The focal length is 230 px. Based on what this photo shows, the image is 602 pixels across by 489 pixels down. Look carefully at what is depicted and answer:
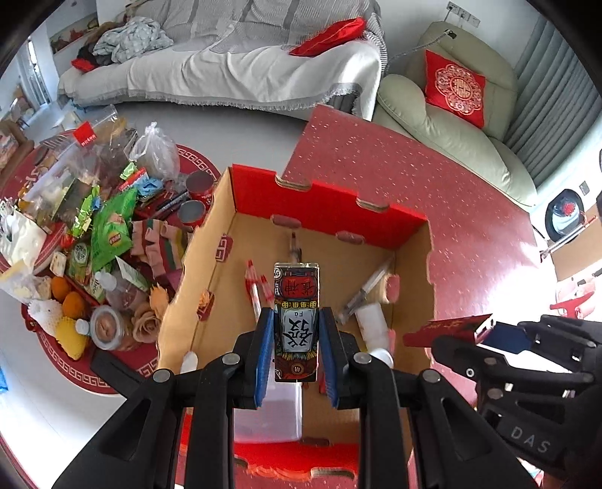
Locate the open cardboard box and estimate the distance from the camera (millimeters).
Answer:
(327, 205), 255 millimeters

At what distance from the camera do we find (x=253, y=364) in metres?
0.073

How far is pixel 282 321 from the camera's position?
0.111 m

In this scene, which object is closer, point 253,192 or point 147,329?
point 253,192

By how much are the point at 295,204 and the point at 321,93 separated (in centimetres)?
80.7

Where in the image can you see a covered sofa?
(233, 56)

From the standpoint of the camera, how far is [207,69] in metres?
0.786

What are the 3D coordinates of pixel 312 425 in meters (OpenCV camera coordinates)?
(0.018, 0.189, 0.207)

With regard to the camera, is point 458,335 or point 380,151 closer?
point 458,335

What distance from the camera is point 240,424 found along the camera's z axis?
5.87 inches

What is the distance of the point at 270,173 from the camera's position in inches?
8.95

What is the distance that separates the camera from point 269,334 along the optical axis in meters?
0.095

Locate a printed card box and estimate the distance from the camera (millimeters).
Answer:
(297, 320), 111 millimeters

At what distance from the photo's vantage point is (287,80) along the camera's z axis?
0.777 m

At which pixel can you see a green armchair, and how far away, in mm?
(451, 124), 720 mm

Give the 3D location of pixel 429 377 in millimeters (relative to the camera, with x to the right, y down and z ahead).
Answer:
(45, 41, 61)

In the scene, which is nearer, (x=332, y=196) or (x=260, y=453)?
(x=260, y=453)

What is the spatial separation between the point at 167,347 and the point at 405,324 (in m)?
0.245

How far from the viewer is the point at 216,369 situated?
0.225ft

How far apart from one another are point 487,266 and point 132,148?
85.7 centimetres

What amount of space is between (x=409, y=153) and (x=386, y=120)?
502 millimetres
